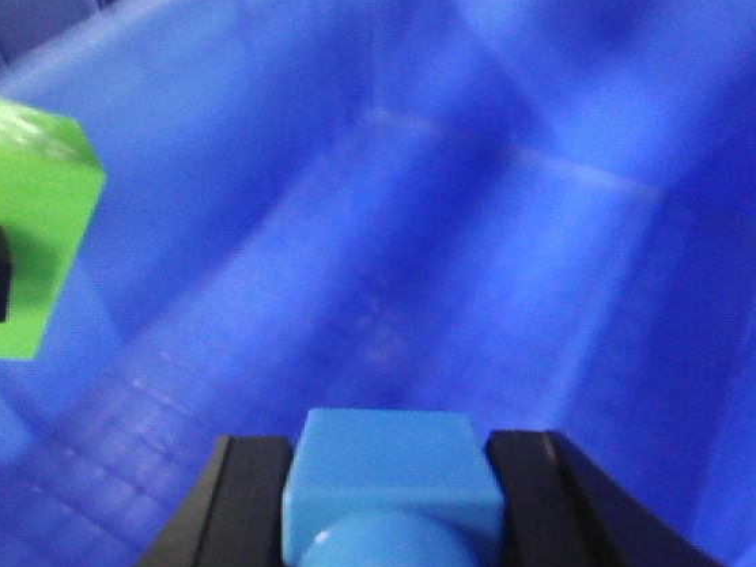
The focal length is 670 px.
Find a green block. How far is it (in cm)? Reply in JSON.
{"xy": [19, 235], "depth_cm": 17.8}
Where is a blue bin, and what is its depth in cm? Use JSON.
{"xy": [400, 269], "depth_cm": 41.9}
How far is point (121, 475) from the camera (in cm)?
34.6
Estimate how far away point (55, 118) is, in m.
0.189
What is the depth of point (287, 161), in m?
0.444
